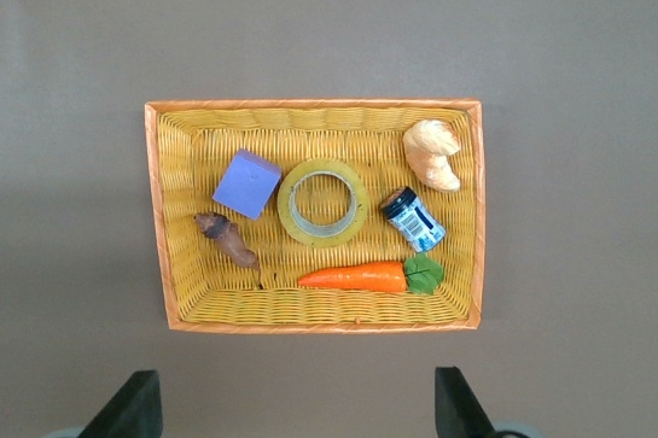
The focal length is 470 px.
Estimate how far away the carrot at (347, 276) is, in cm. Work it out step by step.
Actual span ≈ 13.6 cm
Opposite edges: (302, 276), (405, 276)
Span in the image = 405 - 302 = 103 px
Distance = focal length × actual span / span in the image = 470 × 13.6 / 103 = 62.1 cm
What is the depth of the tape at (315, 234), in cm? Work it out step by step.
Actual span ≈ 11.4 cm
Opposite edges: (278, 203), (368, 203)
Span in the image = 368 - 278 = 90 px
Distance = focal length × actual span / span in the image = 470 × 11.4 / 90 = 59.5 cm
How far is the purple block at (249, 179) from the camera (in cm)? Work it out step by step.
Actual span ≈ 7.0 cm
Opposite edges: (234, 209), (261, 158)
Span in the image = √((261 - 234)² + (209 - 158)²) = 58 px
Distance = focal length × actual span / span in the image = 470 × 7.0 / 58 = 56.7 cm
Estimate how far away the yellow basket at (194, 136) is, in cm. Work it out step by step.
Actual span ≈ 39.3 cm
Opposite edges: (155, 215), (484, 215)
Span in the image = 484 - 155 = 329 px
Distance = focal length × actual span / span in the image = 470 × 39.3 / 329 = 56.1 cm
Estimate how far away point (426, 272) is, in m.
0.59
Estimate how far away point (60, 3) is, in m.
0.58
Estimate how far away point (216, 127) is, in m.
0.58
